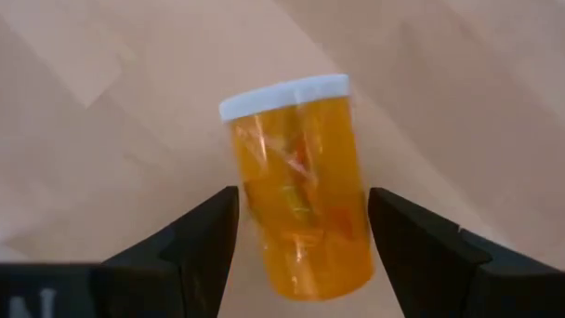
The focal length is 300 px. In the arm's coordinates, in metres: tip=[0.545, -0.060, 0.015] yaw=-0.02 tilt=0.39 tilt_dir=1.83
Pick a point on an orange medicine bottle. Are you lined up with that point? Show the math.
Orange medicine bottle: pixel (300, 188)
Going straight down, the gripper lands at: (307, 202)
Offset right in the image: about -0.002 m
Offset up in the image: about 0.007 m
Image right, in the arm's axes = (cos(yaw), sin(yaw)) = (cos(-0.02), sin(-0.02)) = (1.000, -0.020)
Image up, in the arm's axes = (-sin(yaw), cos(yaw)) = (0.020, 1.000)
Move = offset right * image right + offset up * image up = -0.002 * (1.000, -0.020) + 0.007 * (0.020, 1.000) = (-0.002, 0.007) m
New position = tip + move = (0.545, -0.060) + (-0.002, 0.007) = (0.543, -0.053) m
Distance to move = sqrt((-0.002)^2 + 0.007^2) = 0.007 m
Lined up (within 0.02 m)? 0.007 < 0.02, so yes
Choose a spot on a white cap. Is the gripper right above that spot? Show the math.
White cap: pixel (282, 94)
Going straight down, the gripper lands at: (307, 202)
Offset right in the image: about -0.007 m
Offset up in the image: about 0.035 m
Image right, in the arm's axes = (cos(yaw), sin(yaw)) = (cos(-0.02), sin(-0.02)) = (1.000, -0.020)
Image up, in the arm's axes = (-sin(yaw), cos(yaw)) = (0.020, 1.000)
Move = offset right * image right + offset up * image up = -0.007 * (1.000, -0.020) + 0.035 * (0.020, 1.000) = (-0.006, 0.035) m
New position = tip + move = (0.545, -0.060) + (-0.006, 0.035) = (0.539, -0.025) m
Distance to move = sqrt((-0.006)^2 + 0.035^2) = 0.036 m
Lined up (within 0.02 m)? 0.036 >= 0.02, so no
